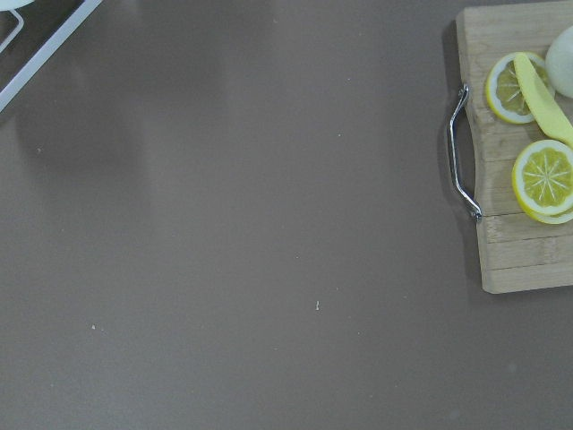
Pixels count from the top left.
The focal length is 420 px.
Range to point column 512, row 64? It's roughly 34.1 centimetres from the lens.
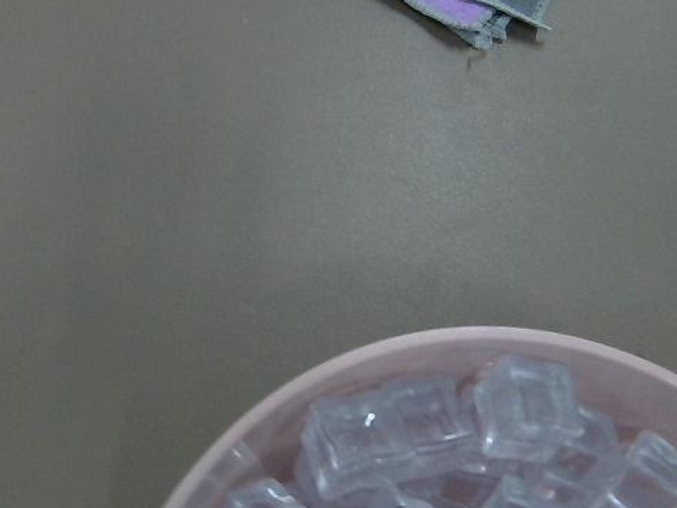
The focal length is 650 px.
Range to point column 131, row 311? It's roughly 27.6 centimetres from the lens.
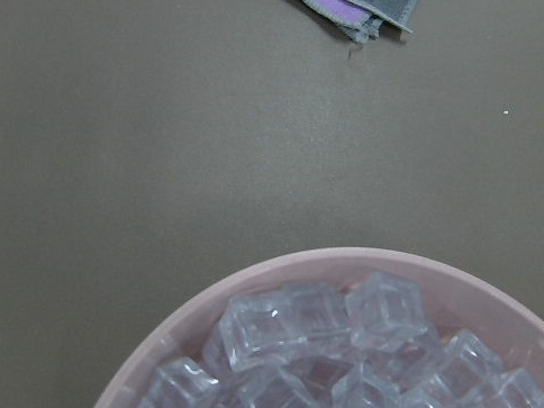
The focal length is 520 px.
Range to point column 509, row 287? It's roughly 31.3 centimetres from the lens.
